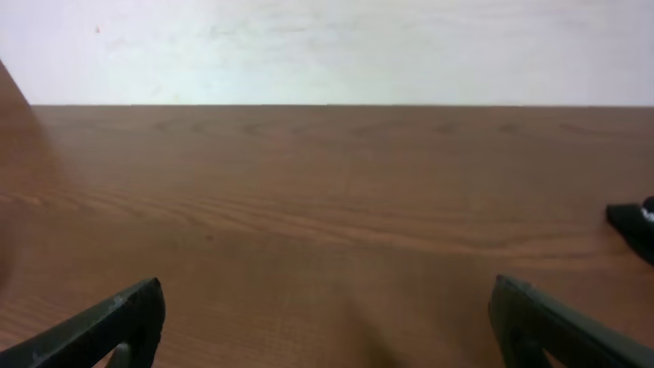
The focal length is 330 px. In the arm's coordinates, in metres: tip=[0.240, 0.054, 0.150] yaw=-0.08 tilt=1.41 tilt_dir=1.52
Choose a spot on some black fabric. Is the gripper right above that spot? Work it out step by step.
Black fabric: pixel (627, 219)
Spot straight below the gripper: below the picture
Gap right in the picture: about 0.267 m
Gap up in the picture: about 0.183 m
Picture right, in the arm's axes = (cos(yaw), sin(yaw)) = (cos(-0.08), sin(-0.08)) = (0.997, -0.080)
Picture up, in the arm's axes = (-sin(yaw), cos(yaw)) = (0.080, 0.997)
Move = gap right * picture right + gap up * picture up = 0.267 * (0.997, -0.080) + 0.183 * (0.080, 0.997) = (0.281, 0.161) m
Goal = tip + move = (0.240, 0.054) + (0.281, 0.161) = (0.521, 0.215) m
Length of the move = sqrt(0.281^2 + 0.161^2) = 0.324 m
Lined up (within 0.02 m)? 0.324 >= 0.02, so no
